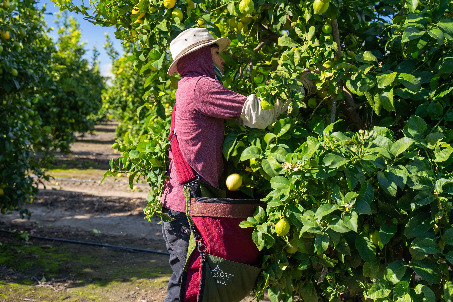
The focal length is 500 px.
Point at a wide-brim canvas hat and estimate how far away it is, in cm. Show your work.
Location: (193, 44)
Opposite edges: (171, 53), (225, 36)
Size in the image = √((225 - 171)² + (53 - 36)²) = 57 px
Real size ≈ 27.5 cm
Distance = focal length × real size / size in the image = 500 × 27.5 / 57 = 241.2 cm
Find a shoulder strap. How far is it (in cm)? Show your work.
Location: (178, 156)
Opposite edges: (175, 104), (186, 182)
Size in the image = √((186 - 175)² + (182 - 104)²) = 79 px
Real size ≈ 38.6 cm
Distance = focal length × real size / size in the image = 500 × 38.6 / 79 = 244.3 cm
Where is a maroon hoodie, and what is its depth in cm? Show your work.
Location: (200, 123)
Opposite edges: (185, 211), (209, 47)
Size in the image = √((209 - 185)² + (211 - 47)²) = 166 px
Real size ≈ 79.5 cm
Distance = focal length × real size / size in the image = 500 × 79.5 / 166 = 239.5 cm
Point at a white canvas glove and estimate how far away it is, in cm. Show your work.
Location: (260, 114)
Opposite edges: (240, 115), (289, 106)
Size in the image = √((289 - 240)² + (115 - 106)²) = 50 px
Real size ≈ 22.4 cm
Distance = focal length × real size / size in the image = 500 × 22.4 / 50 = 224.0 cm
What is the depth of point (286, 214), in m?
2.13
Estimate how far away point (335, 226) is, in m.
1.96
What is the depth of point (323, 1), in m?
2.11
